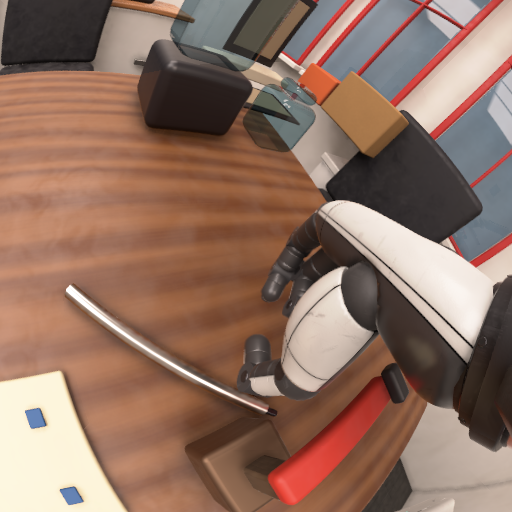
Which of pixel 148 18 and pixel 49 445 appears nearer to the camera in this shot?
pixel 49 445

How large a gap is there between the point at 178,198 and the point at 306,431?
0.332 m

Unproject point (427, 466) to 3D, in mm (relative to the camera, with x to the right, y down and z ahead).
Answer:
(1178, 1446, 956)

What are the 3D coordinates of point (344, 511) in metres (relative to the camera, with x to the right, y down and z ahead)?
(0.115, 0.331, 0.182)

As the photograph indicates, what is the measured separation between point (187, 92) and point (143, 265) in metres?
0.271

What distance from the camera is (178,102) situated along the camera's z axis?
32.2cm

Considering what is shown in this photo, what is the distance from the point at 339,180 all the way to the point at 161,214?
906 millimetres

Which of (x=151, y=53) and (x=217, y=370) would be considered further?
(x=151, y=53)

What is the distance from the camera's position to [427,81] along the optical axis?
2.697ft

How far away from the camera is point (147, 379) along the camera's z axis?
0.187m

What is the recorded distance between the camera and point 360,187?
932mm

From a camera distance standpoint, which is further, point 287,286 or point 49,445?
point 287,286

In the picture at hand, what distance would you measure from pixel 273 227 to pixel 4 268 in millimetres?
361

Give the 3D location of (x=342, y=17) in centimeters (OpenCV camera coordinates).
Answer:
(57.7, -159.2, 102.9)

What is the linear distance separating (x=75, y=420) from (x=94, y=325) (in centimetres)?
8.8

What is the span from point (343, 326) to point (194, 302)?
0.613 feet

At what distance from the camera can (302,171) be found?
547mm

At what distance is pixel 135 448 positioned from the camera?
0.147 meters

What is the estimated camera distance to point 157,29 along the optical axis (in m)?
0.791

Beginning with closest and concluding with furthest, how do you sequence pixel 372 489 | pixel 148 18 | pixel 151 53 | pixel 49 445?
pixel 49 445 → pixel 372 489 → pixel 151 53 → pixel 148 18

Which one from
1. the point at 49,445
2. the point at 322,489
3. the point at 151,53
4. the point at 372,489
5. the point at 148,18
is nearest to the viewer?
the point at 49,445

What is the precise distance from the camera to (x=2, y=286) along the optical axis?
0.143 meters

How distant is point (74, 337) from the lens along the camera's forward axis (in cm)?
16.9
